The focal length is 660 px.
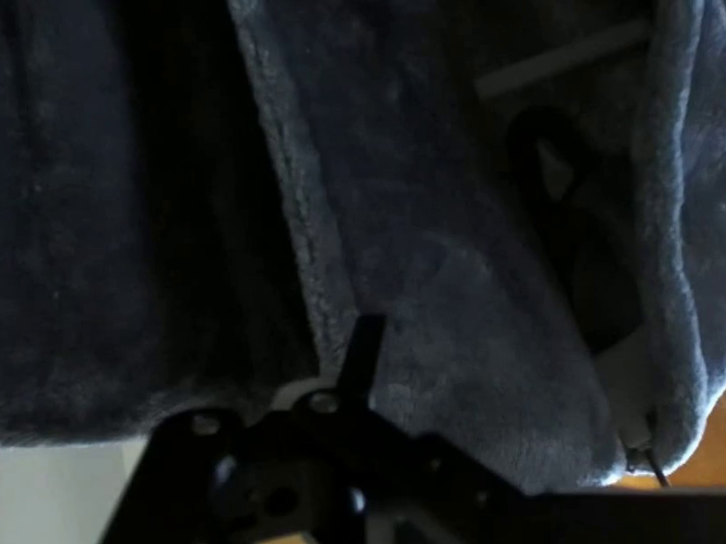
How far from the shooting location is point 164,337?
22.9 centimetres

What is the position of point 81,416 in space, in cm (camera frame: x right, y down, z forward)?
(-9.0, 4.7, 22.6)

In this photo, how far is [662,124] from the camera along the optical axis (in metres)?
0.190

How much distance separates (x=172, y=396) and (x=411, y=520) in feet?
0.503

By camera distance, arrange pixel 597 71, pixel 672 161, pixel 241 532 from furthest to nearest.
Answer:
pixel 597 71 → pixel 672 161 → pixel 241 532

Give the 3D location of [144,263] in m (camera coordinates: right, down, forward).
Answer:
(-0.074, -0.003, 0.236)

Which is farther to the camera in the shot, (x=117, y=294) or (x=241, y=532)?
(x=117, y=294)

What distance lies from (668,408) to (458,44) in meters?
0.153

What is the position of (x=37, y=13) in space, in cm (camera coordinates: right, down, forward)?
(-11.8, -9.5, 25.7)

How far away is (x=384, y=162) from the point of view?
0.708 feet

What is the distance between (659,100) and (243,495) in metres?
0.162

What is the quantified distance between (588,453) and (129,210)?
176mm

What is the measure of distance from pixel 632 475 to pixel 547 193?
12.5 cm

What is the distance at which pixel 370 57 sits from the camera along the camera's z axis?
0.233 meters

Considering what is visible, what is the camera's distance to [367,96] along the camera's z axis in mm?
226

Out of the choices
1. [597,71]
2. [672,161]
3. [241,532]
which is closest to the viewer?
[241,532]

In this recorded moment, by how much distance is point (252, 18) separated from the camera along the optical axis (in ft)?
0.740

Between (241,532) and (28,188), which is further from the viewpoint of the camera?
(28,188)

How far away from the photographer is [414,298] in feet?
0.650

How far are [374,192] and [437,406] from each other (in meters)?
0.069

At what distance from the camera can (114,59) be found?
0.848 ft

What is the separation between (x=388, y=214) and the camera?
20.7 centimetres
